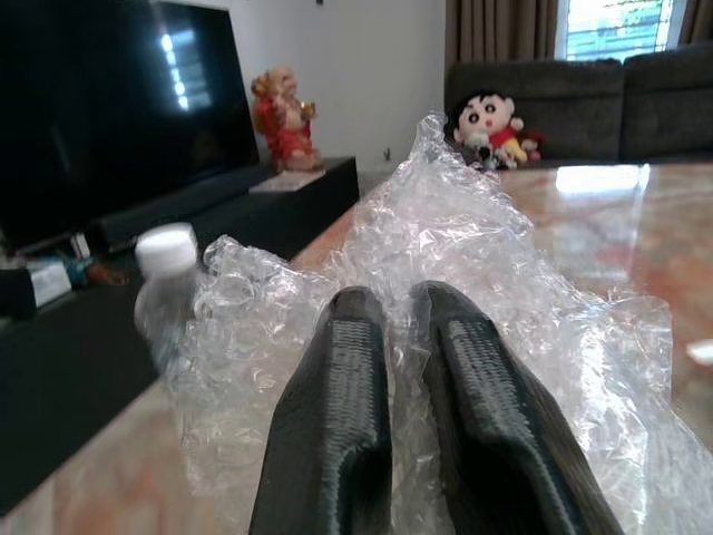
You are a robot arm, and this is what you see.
the spot at pixel (672, 214) camera range:
567 millimeters.
the spot at pixel (331, 363) z distance from camera:
65 millimeters.
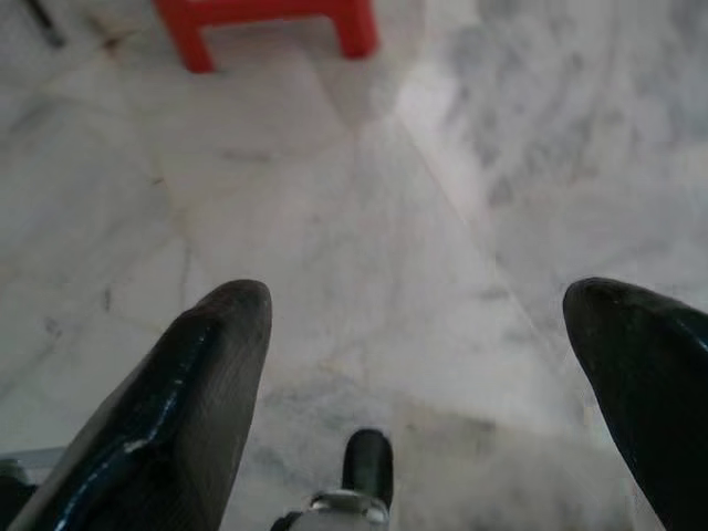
the spot at pixel (635, 406) camera range:
77 millimeters.
the spot at pixel (272, 175) z distance from camera:
796 millimeters.
